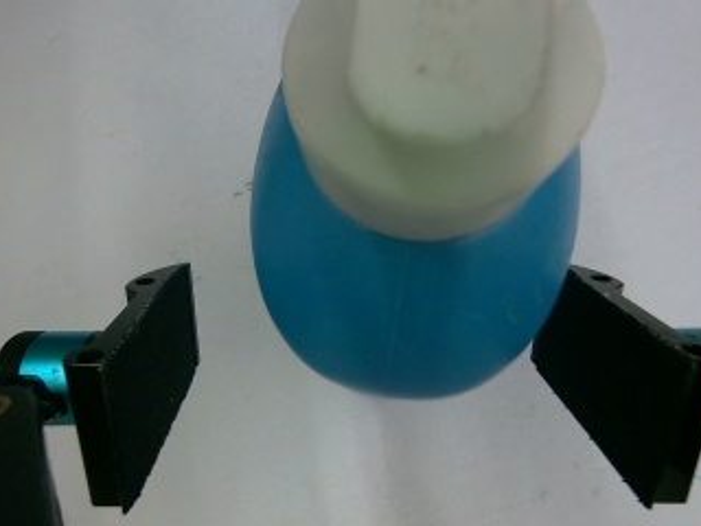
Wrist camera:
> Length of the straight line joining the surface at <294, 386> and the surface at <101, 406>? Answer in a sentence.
The distance from the surface at <294, 386> to the surface at <101, 406> is 16.4 cm.
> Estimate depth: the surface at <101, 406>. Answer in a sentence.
In this image, the depth of the surface at <101, 406> is roughly 6.4 cm.
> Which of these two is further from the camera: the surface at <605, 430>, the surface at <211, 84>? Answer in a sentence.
When the surface at <605, 430> and the surface at <211, 84> are compared by camera distance, the farther is the surface at <211, 84>.
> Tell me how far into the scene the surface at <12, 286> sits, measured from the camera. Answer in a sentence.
The surface at <12, 286> lies at roughly 23.9 cm from the camera.
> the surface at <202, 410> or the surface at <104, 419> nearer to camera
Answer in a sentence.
Of the surface at <202, 410> and the surface at <104, 419>, the one in front from the camera's view is the surface at <104, 419>.
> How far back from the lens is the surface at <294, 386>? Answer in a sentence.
The photo places the surface at <294, 386> at a depth of 22.3 cm.
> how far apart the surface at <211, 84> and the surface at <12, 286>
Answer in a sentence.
A string stretched from the surface at <211, 84> to the surface at <12, 286> would measure 15.4 cm.
